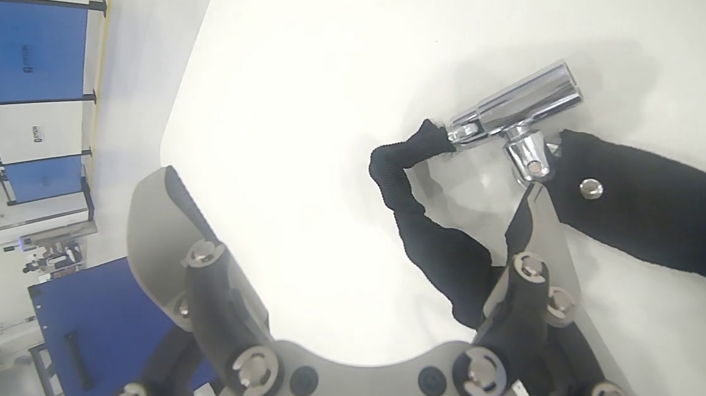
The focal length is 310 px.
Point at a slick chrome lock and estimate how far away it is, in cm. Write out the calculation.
Location: (509, 115)
Opposite edges: (502, 90), (547, 178)
Apparent span = sqrt((547 - 502)^2 + (178 - 90)^2) = 99 px
Actual span: about 3.9 cm
Distance from the camera = focal length * actual span / apparent span = 310 * 3.9 / 99 = 12.2 cm
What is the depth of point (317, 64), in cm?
20.2
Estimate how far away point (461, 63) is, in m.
0.14
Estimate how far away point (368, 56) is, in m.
0.18
